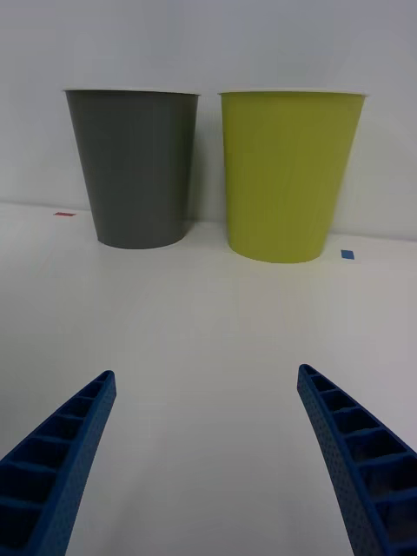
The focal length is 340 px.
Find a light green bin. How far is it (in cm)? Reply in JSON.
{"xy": [284, 170], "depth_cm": 44.9}
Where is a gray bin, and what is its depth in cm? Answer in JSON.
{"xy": [136, 162], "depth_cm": 48.5}
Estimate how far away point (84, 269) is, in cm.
48.3
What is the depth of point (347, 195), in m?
0.618
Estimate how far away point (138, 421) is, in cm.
25.3
